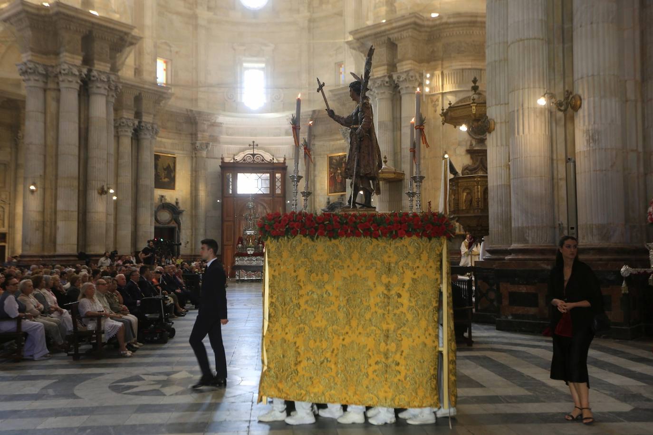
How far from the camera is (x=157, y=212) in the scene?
28.6 metres

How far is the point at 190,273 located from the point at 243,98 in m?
15.5

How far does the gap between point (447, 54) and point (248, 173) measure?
13.1 m

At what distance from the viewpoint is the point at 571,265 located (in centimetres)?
535

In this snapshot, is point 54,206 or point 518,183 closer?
point 518,183

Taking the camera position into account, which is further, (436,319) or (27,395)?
(27,395)

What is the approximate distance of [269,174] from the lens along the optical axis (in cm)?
3028

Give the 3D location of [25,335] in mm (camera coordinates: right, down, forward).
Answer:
(-4594, 1798, 8609)

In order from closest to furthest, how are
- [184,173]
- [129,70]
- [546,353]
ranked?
[546,353] < [129,70] < [184,173]

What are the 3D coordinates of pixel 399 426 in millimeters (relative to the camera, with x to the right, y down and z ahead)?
(678, 1928, 5199)

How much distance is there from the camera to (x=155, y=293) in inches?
465

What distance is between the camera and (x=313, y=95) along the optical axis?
3083 centimetres

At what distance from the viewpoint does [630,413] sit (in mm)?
5461

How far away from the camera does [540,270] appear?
10.5m

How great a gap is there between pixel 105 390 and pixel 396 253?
12.4 feet

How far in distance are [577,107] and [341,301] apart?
24.8 ft

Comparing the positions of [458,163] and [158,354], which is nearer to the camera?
[158,354]

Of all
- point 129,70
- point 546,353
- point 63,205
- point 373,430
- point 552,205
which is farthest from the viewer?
point 129,70

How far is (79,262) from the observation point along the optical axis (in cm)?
1952

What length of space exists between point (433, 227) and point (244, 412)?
2598 mm

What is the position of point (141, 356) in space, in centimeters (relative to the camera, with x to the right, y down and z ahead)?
(-290, 217, 881)

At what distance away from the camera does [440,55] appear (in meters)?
21.5

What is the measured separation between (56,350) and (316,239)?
613cm
